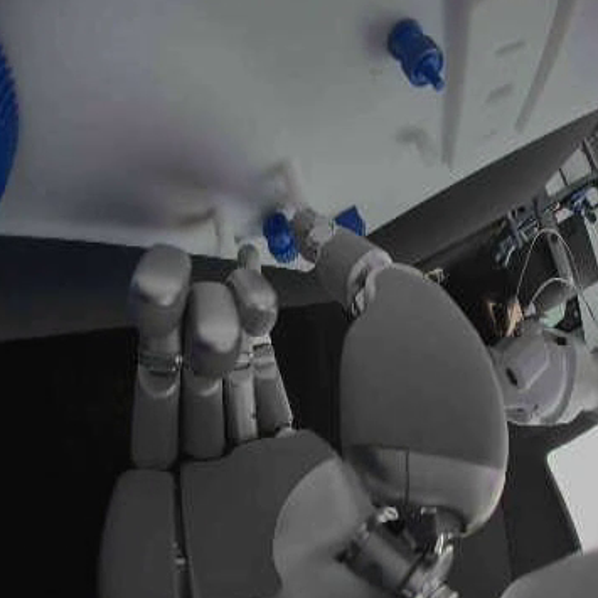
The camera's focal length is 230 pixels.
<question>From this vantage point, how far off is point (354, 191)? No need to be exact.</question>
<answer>About 15 cm</answer>
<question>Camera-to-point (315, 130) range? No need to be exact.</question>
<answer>About 9 cm</answer>
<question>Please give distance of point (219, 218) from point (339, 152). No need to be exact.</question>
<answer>About 7 cm</answer>
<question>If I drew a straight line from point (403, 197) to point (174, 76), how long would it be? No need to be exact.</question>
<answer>About 19 cm</answer>
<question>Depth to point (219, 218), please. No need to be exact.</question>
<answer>About 11 cm</answer>
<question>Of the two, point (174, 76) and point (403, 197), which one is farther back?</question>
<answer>Point (403, 197)</answer>
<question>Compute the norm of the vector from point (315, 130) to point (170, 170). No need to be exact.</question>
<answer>About 6 cm</answer>
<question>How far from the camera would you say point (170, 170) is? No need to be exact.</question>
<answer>About 8 cm</answer>
